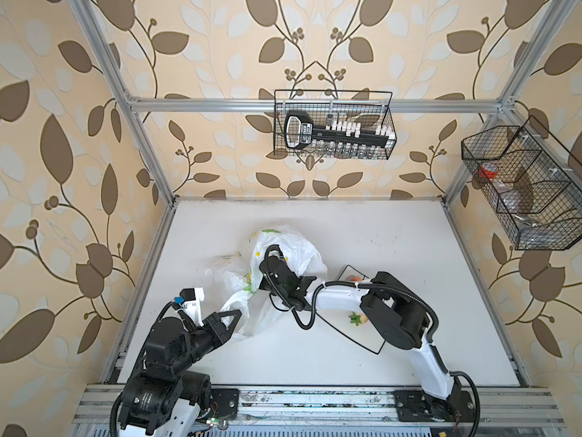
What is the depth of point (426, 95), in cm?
92.5
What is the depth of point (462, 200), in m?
1.185
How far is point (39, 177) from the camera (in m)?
0.646
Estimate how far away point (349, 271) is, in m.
0.992
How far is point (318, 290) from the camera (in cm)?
66.2
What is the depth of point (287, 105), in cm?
92.1
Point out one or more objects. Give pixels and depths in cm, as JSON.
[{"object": "black handled tool in basket", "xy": [300, 131], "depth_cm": 85.9}, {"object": "aluminium base rail", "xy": [266, 416], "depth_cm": 74.0}, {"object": "red item in right basket", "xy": [487, 173], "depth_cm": 90.6}]
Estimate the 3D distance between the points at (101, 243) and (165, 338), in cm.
50.1
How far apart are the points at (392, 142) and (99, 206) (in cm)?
87.2
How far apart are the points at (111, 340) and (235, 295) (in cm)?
50.2
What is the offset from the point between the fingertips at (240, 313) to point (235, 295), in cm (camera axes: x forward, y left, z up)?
-1.3, 0.9, 4.5
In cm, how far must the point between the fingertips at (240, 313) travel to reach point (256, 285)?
8.7
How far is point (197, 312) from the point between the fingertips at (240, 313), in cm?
11.0
